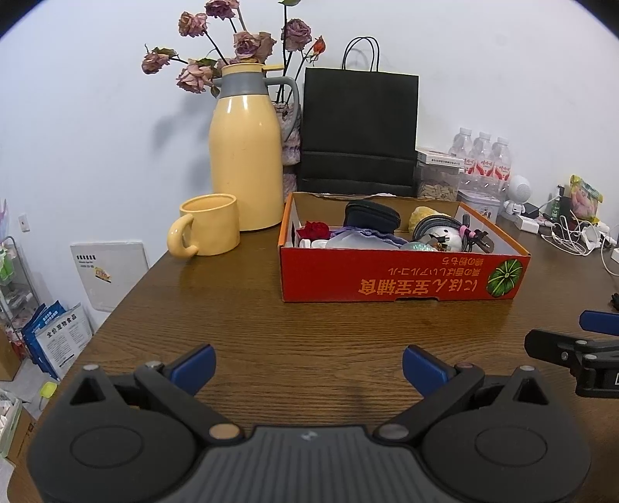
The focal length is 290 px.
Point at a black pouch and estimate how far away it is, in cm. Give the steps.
Pixel: (371, 218)
Endpoints: (344, 211), (401, 221)
Size in the image = sqrt((401 - 344)^2 + (221 - 211)^2) = 58 px
Physical size: about 7.3 cm
Distance from the camera = focal length * physical size / size in the image = 290 * 7.3 / 58 = 36.5 cm
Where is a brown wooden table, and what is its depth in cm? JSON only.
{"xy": [271, 340], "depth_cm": 27.7}
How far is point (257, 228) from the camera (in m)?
0.509
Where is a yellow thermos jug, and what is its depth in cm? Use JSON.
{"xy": [245, 154], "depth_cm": 44.3}
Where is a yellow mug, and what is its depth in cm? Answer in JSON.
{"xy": [209, 226], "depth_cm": 40.6}
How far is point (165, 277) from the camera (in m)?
0.378
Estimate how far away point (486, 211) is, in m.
0.590
